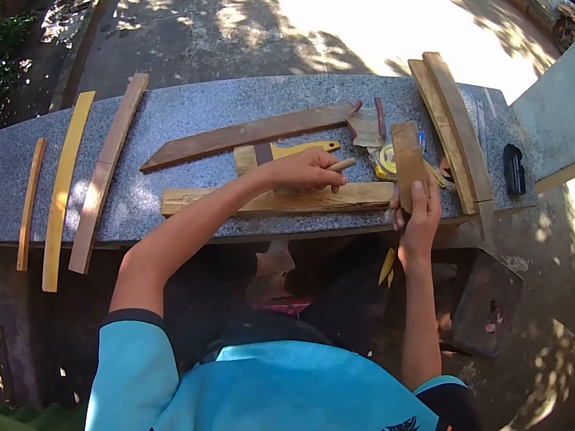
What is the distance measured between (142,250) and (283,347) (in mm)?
244

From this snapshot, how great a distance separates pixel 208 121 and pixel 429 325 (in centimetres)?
49.7

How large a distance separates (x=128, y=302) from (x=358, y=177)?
1.324 feet

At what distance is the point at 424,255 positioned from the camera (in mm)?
367

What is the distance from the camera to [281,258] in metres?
0.865

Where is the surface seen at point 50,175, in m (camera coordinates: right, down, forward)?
(-0.488, -0.077, 0.468)

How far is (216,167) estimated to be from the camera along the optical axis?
0.487 metres

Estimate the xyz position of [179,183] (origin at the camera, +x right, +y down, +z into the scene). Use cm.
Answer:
(-18.2, -5.4, 47.8)

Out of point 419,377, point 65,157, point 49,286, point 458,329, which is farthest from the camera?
point 458,329

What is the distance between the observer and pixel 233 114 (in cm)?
51.3

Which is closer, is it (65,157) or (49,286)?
(49,286)

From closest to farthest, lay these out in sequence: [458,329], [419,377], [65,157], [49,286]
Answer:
[419,377]
[49,286]
[65,157]
[458,329]

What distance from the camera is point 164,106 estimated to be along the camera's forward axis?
50.8 centimetres

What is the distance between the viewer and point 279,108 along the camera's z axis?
520 millimetres

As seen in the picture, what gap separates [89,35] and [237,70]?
135.3 cm

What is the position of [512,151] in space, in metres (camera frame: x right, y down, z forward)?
(0.532, -0.135, 0.531)

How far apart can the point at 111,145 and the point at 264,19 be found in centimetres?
171.5

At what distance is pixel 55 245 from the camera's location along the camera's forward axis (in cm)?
43.8

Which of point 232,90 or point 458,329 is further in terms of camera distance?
point 458,329

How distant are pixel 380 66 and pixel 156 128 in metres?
1.663

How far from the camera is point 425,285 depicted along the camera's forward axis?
0.368m

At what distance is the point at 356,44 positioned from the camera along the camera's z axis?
1711 millimetres
